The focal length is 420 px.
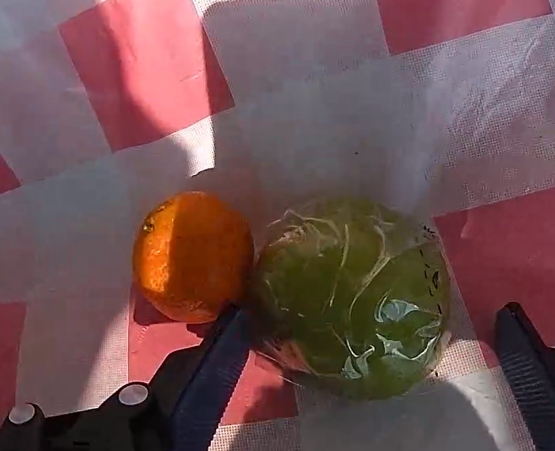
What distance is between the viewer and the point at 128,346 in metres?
0.14

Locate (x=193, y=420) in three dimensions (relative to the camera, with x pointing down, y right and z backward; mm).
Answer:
(41, -20, -82)

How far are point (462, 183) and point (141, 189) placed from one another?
11.8cm

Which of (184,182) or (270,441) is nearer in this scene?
(270,441)

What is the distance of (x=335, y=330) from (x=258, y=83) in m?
0.08

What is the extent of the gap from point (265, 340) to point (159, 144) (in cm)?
8.3

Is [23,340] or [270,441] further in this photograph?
[23,340]

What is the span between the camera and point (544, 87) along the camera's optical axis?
0.10 m

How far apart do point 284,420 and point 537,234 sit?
94 mm

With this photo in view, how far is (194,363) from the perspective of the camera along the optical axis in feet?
0.30

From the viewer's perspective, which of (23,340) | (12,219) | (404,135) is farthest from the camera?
(12,219)

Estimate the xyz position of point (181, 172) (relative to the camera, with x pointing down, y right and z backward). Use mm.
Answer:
(-19, -37, -155)

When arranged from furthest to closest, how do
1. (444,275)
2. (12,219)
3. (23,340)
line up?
(12,219)
(23,340)
(444,275)

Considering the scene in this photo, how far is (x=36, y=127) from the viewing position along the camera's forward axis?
0.15m

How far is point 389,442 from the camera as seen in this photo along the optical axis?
102 millimetres

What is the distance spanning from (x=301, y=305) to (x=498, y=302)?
0.206ft

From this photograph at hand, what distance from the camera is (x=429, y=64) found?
115 mm

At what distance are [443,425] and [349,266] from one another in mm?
54

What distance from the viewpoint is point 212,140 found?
14.8 cm

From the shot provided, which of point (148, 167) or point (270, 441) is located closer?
point (270, 441)

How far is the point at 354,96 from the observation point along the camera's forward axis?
12.7 centimetres

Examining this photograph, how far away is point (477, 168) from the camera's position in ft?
0.39

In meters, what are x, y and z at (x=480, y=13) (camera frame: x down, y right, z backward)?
(-0.064, 0.058, -0.103)
